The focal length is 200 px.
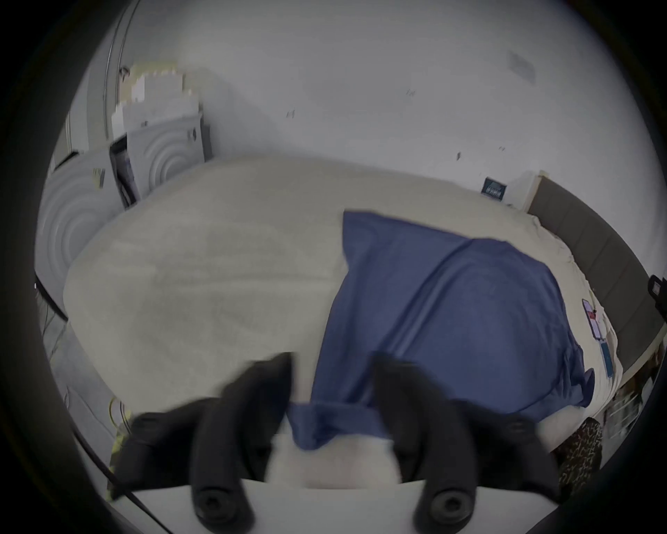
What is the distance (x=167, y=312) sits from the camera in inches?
8.79

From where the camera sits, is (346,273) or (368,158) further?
(368,158)

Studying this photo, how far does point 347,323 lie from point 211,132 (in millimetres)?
1519

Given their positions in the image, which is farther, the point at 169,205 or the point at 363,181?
the point at 363,181

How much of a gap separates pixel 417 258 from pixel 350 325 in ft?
0.644

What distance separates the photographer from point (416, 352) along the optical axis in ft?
0.741

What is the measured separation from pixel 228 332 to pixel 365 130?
1.102m

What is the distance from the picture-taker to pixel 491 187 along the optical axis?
89.9 centimetres

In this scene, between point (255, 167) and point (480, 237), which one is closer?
point (480, 237)

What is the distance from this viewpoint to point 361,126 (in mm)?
875

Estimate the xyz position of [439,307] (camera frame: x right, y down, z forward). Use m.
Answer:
(0.165, 0.063, 0.278)

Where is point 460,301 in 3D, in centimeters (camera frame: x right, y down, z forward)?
(21.5, 5.8, 29.1)

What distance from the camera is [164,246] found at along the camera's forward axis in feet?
1.074

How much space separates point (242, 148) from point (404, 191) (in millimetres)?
1068

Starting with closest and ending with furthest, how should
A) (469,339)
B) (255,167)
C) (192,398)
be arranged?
(192,398), (469,339), (255,167)

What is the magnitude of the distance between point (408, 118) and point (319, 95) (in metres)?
0.494

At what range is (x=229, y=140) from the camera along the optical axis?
101.5 centimetres

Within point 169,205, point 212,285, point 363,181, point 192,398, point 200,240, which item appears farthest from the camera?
point 363,181

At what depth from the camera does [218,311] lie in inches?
9.52

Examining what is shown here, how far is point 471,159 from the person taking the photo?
2.759 feet

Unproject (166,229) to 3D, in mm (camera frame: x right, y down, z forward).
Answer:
(-421, -95, 371)

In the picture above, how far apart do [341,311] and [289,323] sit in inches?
2.78

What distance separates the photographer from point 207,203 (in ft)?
1.549
